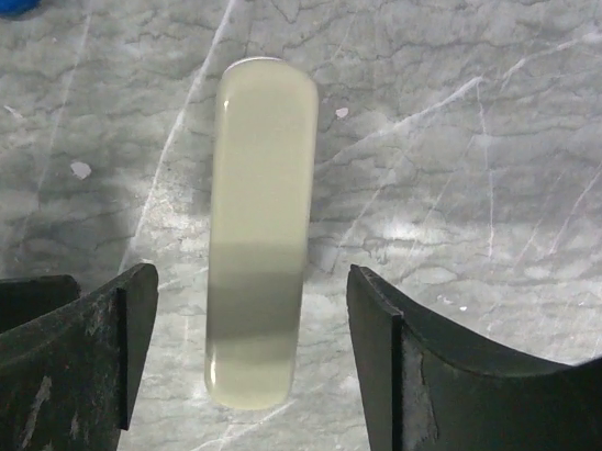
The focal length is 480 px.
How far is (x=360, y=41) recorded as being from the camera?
15.6cm

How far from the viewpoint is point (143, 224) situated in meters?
0.182

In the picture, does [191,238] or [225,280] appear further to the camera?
[191,238]

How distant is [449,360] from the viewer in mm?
72

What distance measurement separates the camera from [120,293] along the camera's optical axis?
0.384ft

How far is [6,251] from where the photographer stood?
0.186 m

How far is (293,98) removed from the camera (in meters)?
0.127

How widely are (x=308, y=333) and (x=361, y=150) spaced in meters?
0.082

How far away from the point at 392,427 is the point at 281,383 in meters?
0.055

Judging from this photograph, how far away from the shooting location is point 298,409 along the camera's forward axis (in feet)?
0.730

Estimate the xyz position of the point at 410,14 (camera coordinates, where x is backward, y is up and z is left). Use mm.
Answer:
(-153, 68, -35)

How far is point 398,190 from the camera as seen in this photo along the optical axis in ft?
0.585

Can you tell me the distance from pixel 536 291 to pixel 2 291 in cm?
20.2

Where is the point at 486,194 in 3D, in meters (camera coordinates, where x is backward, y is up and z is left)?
(-0.180, 0.011, -0.068)

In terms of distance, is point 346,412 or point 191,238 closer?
point 191,238

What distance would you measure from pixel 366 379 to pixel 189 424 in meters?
0.138

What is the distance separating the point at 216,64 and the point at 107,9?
39 mm

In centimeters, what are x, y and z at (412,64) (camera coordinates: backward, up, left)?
(-16.0, 5.4, -3.7)

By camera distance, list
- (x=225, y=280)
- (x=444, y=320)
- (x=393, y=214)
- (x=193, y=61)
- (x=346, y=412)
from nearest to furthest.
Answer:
1. (x=444, y=320)
2. (x=225, y=280)
3. (x=193, y=61)
4. (x=393, y=214)
5. (x=346, y=412)

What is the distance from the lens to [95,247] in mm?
186

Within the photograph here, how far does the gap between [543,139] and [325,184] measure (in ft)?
0.254

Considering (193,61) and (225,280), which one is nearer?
(225,280)

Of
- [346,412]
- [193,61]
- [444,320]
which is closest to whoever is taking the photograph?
[444,320]
